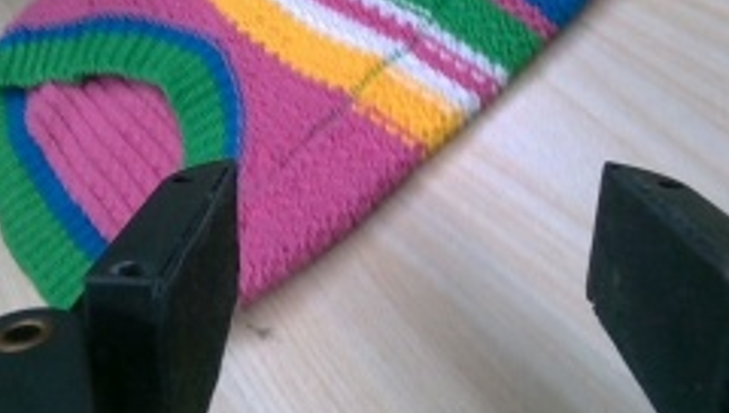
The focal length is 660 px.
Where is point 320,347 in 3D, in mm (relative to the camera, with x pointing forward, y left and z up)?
(165, 11, -34)

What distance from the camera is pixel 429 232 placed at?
0.557ft

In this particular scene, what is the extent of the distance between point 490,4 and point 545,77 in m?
0.025

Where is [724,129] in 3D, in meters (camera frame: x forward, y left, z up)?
(0.159, -0.087, 0.019)

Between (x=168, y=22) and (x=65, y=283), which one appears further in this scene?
(x=168, y=22)

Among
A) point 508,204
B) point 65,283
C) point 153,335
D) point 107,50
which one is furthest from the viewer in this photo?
point 107,50

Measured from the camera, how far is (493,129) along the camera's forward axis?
0.581 feet

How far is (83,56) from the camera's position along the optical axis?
0.726 ft

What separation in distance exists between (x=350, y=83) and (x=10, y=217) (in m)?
0.117

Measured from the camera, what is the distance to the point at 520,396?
0.484 feet

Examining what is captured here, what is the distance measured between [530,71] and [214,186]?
0.388ft

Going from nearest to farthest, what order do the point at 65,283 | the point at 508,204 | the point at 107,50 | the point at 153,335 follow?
the point at 153,335 → the point at 508,204 → the point at 65,283 → the point at 107,50

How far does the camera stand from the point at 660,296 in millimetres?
84

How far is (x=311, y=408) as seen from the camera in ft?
0.523

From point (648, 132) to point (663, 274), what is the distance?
0.092 m

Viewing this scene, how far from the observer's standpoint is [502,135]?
0.175 meters

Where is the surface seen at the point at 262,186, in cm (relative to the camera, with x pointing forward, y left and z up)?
(17.9, 2.8, 0.6)

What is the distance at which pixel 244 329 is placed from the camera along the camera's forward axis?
6.80 inches

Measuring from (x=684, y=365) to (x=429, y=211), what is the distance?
97 mm

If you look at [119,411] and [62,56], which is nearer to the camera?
[119,411]

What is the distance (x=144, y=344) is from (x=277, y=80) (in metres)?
0.139

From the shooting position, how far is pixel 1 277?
20.3 centimetres
